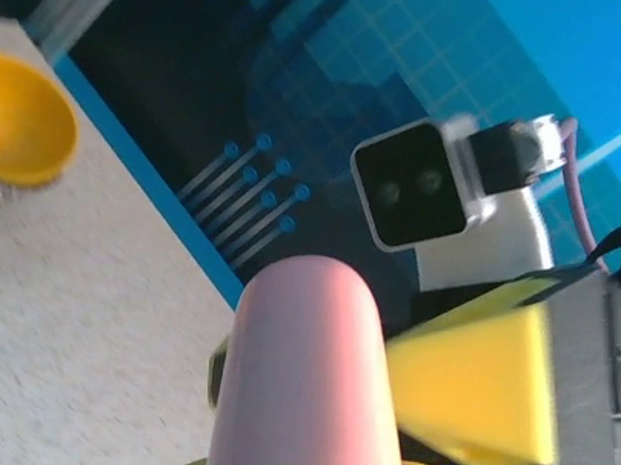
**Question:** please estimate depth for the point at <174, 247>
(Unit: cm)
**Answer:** 66.8 cm.

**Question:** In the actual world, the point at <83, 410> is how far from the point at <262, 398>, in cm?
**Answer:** 42.8 cm.

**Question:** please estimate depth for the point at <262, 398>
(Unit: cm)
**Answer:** 6.3 cm.

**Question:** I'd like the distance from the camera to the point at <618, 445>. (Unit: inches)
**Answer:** 5.9 in.

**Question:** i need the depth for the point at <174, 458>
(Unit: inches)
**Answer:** 18.9 in.

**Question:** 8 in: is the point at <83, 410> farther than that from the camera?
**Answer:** Yes.

